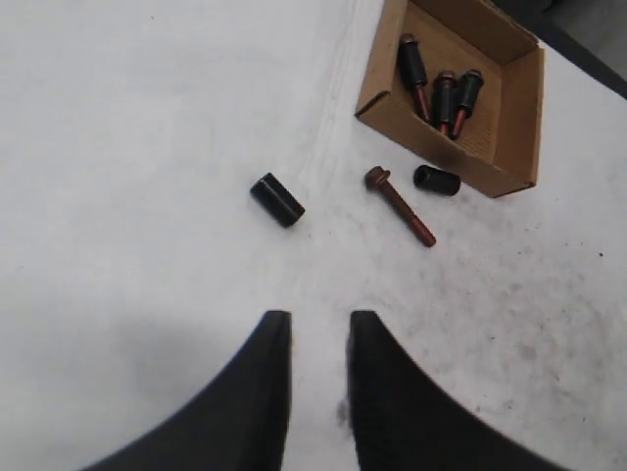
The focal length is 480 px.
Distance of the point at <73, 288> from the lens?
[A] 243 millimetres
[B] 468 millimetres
[A]
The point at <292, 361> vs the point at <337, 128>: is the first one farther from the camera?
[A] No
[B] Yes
[A]
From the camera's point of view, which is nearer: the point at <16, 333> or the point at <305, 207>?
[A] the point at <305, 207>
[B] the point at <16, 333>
[B]
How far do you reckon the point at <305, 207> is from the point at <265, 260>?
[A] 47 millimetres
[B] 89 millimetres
[A]
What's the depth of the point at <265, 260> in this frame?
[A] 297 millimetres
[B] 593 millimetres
[A]
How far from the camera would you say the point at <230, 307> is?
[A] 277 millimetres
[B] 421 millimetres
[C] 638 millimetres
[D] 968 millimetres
[A]
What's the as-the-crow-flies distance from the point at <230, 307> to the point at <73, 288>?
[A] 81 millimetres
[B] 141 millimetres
[A]
